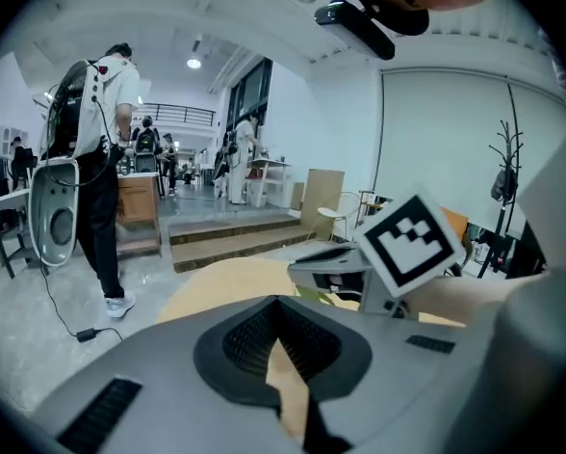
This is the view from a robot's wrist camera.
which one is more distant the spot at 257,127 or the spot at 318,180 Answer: the spot at 257,127
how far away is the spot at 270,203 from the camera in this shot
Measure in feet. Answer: ~9.1 ft
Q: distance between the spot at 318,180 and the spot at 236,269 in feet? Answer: ~6.5 ft
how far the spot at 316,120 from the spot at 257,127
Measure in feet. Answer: ~7.9 ft
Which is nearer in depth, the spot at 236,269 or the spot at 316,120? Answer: the spot at 236,269
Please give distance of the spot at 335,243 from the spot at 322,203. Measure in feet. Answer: ~2.0 ft
